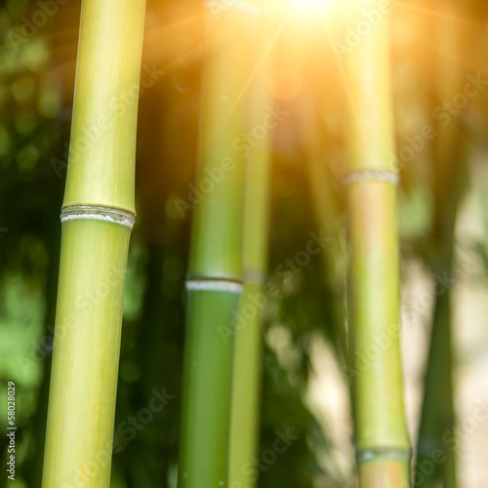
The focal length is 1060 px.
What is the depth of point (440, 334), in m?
2.003
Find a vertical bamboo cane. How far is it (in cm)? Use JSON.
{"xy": [253, 287], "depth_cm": 173.6}
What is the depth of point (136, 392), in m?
2.127
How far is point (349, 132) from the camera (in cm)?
159.9
